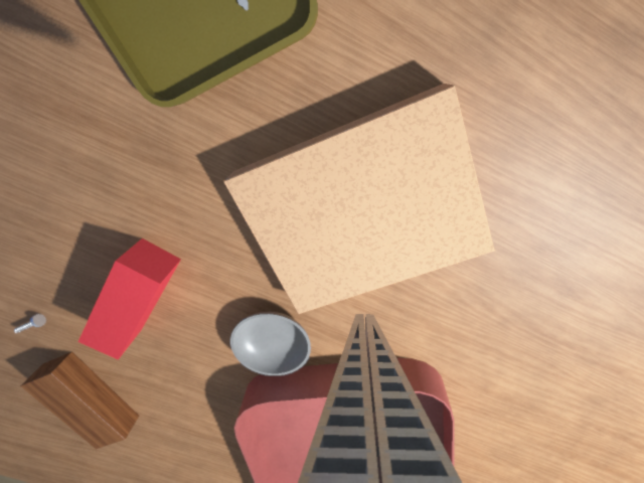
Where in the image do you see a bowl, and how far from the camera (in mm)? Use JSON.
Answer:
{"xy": [271, 343], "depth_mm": 430}

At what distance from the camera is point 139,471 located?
1.863 ft

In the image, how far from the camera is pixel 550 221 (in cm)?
34.3

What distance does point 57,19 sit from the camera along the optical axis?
0.971 ft

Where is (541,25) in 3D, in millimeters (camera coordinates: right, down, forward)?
(174, -171, 271)

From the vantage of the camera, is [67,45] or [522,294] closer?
[67,45]

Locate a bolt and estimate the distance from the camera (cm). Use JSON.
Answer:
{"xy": [33, 321], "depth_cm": 42.4}

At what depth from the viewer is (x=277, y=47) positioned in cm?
27.9

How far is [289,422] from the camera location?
493mm

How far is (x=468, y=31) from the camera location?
10.91 inches

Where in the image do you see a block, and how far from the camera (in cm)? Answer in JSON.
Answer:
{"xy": [128, 298], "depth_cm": 35.6}

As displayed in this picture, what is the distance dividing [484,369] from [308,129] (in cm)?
35.8

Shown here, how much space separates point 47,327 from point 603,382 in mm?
690

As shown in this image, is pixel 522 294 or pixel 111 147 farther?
pixel 522 294

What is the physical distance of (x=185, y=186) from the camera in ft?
1.155

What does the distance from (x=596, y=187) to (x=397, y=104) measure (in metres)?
0.209

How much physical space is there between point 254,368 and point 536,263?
338mm

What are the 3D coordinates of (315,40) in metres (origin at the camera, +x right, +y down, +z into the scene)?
(-0.005, -0.163, 0.288)

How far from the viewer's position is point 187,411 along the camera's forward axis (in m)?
0.499

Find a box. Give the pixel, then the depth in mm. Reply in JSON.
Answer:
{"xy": [367, 201], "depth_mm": 310}
